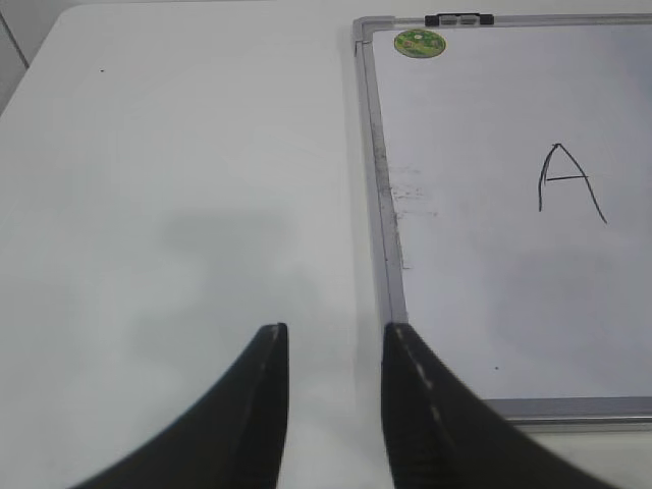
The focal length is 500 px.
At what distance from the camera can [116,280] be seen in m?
0.360

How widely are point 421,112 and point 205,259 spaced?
0.800 ft

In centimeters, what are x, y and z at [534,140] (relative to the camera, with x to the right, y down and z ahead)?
(18.4, -7.8, 44.7)

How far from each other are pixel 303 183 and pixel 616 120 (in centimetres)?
29.5

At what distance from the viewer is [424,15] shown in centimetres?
58.5

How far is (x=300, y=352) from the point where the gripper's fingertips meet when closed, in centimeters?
21.2

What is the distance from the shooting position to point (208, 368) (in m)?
0.320

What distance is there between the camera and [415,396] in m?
0.086

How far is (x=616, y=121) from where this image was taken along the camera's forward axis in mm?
463

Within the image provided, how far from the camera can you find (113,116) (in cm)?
47.3

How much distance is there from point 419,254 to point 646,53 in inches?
14.71

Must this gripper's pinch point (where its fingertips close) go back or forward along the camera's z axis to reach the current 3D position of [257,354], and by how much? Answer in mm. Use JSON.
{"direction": "back", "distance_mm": 21}

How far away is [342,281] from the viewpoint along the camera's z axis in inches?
14.18

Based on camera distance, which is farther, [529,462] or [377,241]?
[377,241]

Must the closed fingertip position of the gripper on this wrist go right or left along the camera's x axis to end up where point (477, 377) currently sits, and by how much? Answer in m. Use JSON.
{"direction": "right", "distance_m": 0.091}

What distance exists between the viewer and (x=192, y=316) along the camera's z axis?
1.124ft

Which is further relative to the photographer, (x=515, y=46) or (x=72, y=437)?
(x=515, y=46)

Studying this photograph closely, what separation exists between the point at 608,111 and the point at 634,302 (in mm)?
210

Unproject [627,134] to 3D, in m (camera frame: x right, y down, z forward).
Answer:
(0.268, -0.083, 0.451)

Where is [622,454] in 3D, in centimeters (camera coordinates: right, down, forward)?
(17.0, 13.0, 28.8)

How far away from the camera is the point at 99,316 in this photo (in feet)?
1.122

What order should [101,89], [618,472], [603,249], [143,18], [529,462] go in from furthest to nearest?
[143,18] → [101,89] → [603,249] → [618,472] → [529,462]

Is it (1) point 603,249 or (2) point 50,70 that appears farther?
(2) point 50,70

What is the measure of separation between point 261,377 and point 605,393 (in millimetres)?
291

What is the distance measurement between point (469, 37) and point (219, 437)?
0.564m

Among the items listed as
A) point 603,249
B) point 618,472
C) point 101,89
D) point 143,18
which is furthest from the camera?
point 143,18

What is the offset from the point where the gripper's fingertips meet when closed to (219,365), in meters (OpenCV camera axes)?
(-0.071, 0.052, 0.201)
